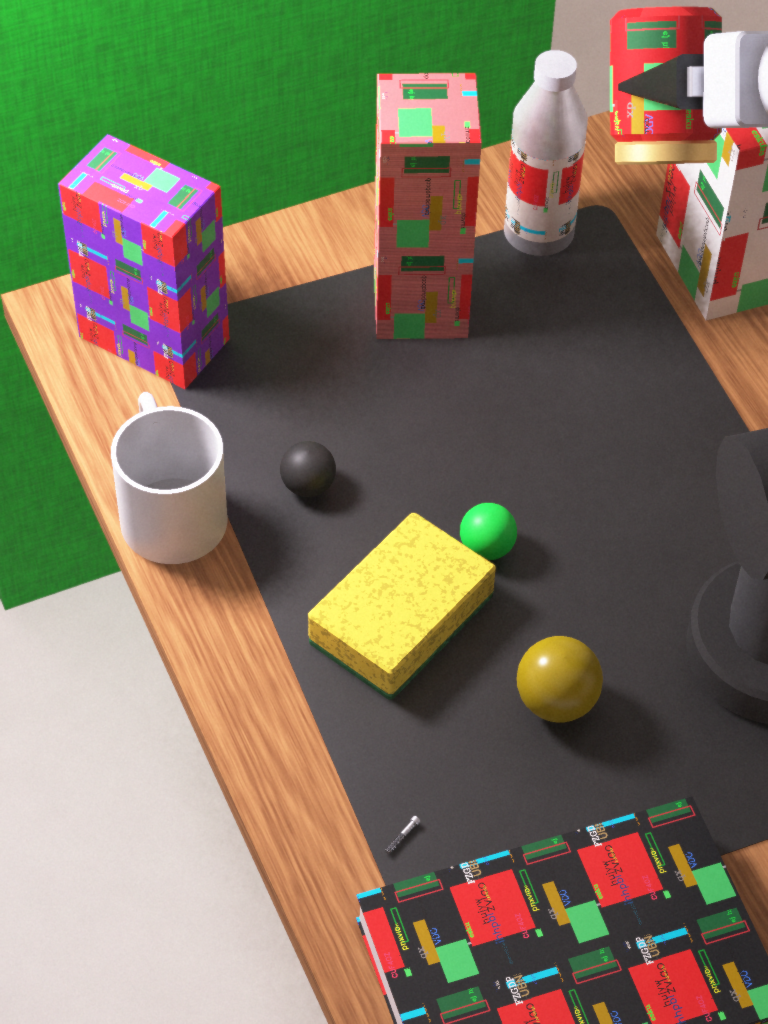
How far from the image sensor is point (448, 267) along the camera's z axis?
1637mm

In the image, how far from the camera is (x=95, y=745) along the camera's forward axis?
7.677ft

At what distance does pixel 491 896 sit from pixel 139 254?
0.515 m

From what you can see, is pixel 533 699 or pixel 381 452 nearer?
pixel 533 699

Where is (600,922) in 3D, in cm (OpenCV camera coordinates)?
(13.2, 25.1, 137.4)

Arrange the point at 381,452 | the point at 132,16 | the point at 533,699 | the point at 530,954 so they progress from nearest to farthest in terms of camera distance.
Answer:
the point at 530,954, the point at 533,699, the point at 381,452, the point at 132,16

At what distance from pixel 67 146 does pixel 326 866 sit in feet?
2.625

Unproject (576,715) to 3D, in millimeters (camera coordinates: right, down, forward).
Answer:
(126, 133, 1470)

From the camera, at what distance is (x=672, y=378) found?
5.512ft

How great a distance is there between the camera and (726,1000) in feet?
4.411

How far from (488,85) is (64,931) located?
3.014 feet

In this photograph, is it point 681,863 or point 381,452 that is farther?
point 381,452

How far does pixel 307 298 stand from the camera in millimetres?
1722

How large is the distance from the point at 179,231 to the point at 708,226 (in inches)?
15.71

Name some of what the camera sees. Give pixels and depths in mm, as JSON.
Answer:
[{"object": "ball", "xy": [489, 530], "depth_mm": 1547}]

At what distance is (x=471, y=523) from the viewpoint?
1552mm

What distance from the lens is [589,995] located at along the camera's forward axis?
1.345 metres

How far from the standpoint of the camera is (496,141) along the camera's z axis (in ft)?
7.205
